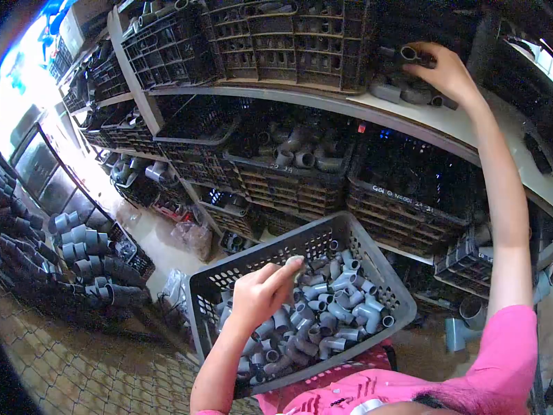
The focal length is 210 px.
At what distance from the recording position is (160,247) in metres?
1.39

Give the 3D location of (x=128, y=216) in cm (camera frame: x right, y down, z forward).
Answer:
(-128.2, 6.9, 150.3)

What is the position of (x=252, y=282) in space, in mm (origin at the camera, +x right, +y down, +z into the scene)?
(-38, 115, 313)

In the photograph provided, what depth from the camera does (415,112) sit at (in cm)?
27.4

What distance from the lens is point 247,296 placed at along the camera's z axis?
0.30 metres

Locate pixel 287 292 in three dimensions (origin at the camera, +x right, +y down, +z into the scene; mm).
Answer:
(16, 135, 319)

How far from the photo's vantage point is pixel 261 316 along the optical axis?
29.9 centimetres

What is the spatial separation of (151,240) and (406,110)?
169.8cm

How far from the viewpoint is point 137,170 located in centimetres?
95.9

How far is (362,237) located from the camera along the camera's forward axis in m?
0.47

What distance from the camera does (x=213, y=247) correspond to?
121.6 cm

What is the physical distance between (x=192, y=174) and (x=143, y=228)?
1.13m

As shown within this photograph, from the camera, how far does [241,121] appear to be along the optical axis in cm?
60.9

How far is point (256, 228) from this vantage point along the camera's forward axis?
3.223 ft
